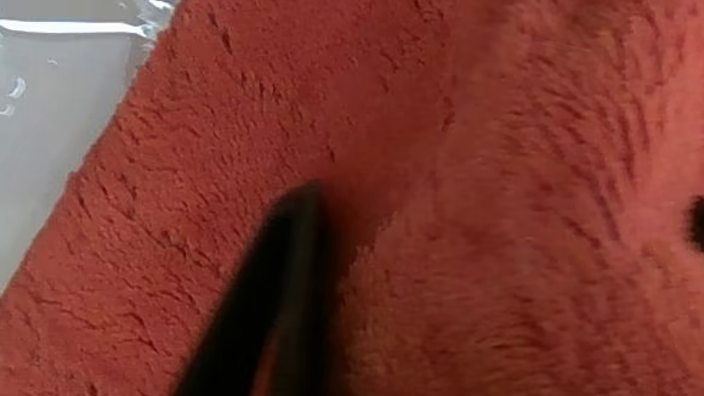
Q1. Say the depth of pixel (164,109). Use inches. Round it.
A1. Approx. 4 inches

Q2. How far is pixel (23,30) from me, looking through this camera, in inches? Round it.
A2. Approx. 6 inches

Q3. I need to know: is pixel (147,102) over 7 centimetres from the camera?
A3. Yes

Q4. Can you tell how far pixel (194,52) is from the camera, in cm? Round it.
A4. Approx. 11 centimetres

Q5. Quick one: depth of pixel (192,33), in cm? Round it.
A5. Approx. 11 centimetres

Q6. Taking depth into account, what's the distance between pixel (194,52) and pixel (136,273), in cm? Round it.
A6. Approx. 3 centimetres

